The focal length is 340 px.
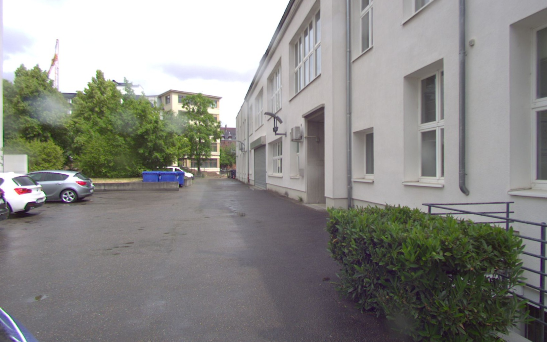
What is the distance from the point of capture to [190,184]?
3443cm

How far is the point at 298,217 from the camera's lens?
10176 millimetres

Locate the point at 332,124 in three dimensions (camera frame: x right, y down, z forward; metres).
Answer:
(1.86, -1.41, 10.46)

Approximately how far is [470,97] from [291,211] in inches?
275

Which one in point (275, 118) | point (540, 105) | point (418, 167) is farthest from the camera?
point (275, 118)

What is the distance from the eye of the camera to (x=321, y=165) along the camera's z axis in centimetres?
1351

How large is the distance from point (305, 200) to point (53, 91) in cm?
4183

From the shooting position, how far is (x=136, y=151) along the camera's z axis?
3130 centimetres

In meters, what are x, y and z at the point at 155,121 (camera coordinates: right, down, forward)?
(-10.32, -4.21, 29.81)

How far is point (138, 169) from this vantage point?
29.5 meters

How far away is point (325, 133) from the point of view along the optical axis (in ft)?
36.7

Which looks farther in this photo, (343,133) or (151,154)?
(151,154)

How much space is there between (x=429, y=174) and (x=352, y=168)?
294 cm

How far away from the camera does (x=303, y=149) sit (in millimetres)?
13828

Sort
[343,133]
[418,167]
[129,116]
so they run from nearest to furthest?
[418,167] < [343,133] < [129,116]

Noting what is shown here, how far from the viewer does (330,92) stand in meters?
10.6

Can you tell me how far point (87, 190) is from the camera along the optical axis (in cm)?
1624

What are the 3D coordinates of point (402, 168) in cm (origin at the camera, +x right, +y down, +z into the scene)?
(299, -7, 769)

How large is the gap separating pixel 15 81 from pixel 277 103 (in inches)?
1410

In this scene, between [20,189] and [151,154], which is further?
[151,154]

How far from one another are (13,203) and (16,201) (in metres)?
0.11

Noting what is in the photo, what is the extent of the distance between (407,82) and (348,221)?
377 centimetres

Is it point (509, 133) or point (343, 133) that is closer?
point (509, 133)
